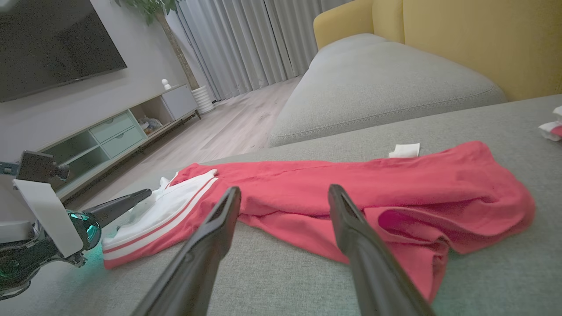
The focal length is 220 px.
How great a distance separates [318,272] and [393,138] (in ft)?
0.696

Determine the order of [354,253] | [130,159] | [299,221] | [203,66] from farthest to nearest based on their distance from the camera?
[203,66]
[130,159]
[299,221]
[354,253]

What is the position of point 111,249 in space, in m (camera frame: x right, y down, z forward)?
(-0.192, 0.083, 0.239)

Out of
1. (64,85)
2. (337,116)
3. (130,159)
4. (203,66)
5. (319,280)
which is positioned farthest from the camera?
(203,66)

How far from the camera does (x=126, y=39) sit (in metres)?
2.455

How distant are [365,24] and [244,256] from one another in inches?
106.95

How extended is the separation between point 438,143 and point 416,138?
0.098 ft

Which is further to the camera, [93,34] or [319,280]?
[93,34]

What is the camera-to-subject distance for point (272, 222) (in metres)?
0.204

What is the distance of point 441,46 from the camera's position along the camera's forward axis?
0.749 meters

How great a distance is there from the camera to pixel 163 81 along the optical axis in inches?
106.65

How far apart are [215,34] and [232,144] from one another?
2.590 m

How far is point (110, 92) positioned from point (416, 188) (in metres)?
2.949

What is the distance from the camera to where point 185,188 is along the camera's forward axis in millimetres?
299

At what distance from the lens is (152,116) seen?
2543mm

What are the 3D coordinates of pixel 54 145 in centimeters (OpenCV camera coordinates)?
(-167.3, -23.0, 153.1)

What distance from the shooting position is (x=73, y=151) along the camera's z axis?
1.737 metres

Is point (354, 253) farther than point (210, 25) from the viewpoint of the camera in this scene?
No

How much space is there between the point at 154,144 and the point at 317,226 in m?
2.880

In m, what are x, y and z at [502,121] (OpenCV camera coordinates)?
(0.259, -0.064, 0.244)

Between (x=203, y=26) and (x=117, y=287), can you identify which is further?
(x=203, y=26)

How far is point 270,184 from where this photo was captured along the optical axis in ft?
0.755

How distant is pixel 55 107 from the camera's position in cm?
178.0
